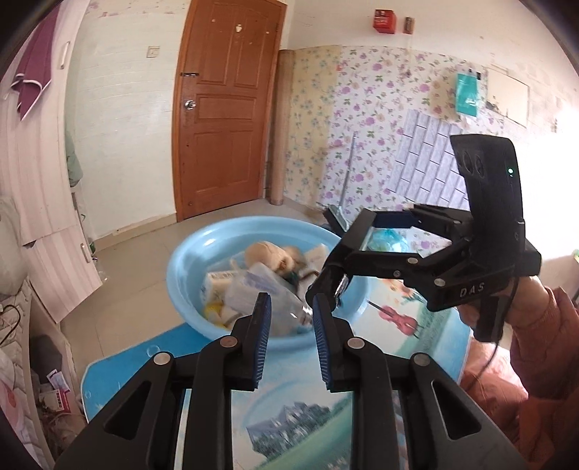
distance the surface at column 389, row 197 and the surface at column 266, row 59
That's roughly 4.9ft.

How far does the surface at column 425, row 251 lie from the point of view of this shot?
About 4.3ft from the camera.

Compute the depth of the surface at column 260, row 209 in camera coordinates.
Its depth is about 6.3ft.

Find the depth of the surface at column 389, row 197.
I'd say 4.5ft.

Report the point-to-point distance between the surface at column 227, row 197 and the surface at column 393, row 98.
Approximately 4.9ft.

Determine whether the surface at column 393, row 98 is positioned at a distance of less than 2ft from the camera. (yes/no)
no

